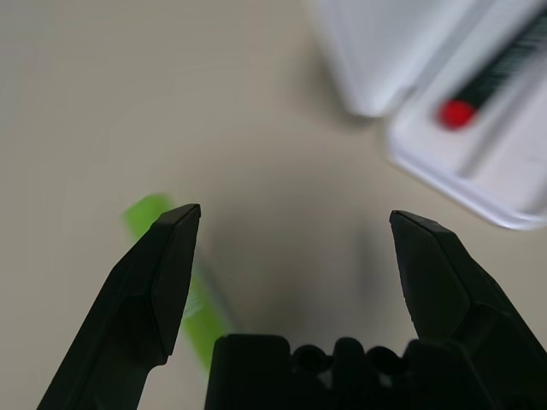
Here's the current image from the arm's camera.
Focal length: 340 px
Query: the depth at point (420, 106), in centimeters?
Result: Close to 17.5cm.
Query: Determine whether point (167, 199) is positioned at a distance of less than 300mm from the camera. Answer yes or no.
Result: yes
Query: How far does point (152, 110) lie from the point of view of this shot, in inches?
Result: Depth: 8.4in.
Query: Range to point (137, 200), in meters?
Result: Depth: 0.200m.
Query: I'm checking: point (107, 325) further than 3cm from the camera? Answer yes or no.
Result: yes
